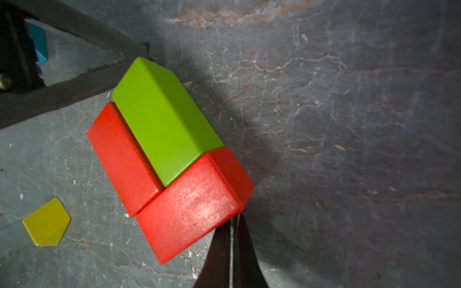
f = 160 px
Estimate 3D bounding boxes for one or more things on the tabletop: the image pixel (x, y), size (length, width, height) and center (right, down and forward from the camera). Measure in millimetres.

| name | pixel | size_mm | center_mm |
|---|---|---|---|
| green block | [172, 133] | [59, 34, 31] | [-34, -14, 97] |

